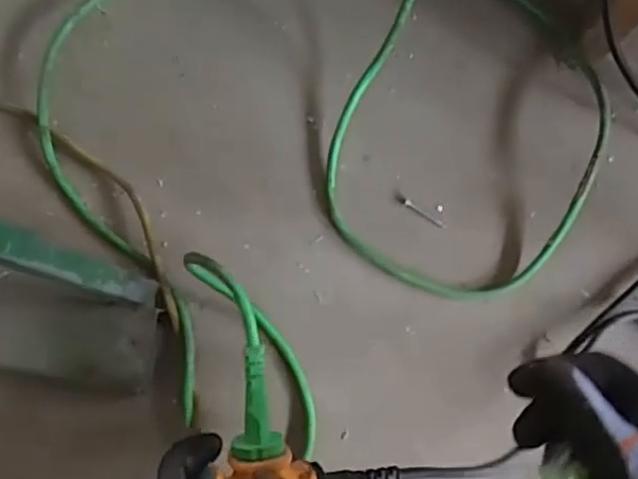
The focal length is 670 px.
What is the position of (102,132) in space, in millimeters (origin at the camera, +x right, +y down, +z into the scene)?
(-176, -86, 541)

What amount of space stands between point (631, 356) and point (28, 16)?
561mm

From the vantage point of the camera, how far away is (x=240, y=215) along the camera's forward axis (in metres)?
0.539

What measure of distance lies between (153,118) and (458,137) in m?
0.253

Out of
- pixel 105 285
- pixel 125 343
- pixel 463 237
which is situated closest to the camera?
pixel 105 285

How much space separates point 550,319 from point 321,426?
0.647 ft

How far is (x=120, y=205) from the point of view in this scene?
1.752 ft

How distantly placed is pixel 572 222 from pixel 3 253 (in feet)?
1.309

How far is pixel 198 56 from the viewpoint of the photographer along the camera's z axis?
0.570 meters

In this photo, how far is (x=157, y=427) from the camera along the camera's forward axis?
480mm

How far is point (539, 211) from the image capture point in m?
0.538

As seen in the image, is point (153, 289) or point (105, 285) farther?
point (153, 289)

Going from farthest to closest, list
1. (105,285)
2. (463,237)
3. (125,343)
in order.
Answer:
(463,237)
(125,343)
(105,285)

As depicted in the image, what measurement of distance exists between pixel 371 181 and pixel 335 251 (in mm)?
65

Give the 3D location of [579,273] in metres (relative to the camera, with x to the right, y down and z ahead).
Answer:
(0.206, 0.027, 0.527)

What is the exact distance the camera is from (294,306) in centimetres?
51.7

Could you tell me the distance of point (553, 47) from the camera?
0.566m

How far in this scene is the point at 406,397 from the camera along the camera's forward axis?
0.505 m

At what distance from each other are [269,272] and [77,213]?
0.520ft

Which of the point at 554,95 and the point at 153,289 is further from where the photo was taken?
the point at 554,95

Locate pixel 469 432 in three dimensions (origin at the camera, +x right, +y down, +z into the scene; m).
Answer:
(0.113, 0.145, 0.500)

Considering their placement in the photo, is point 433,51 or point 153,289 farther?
point 433,51

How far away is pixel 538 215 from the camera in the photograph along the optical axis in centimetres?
53.7
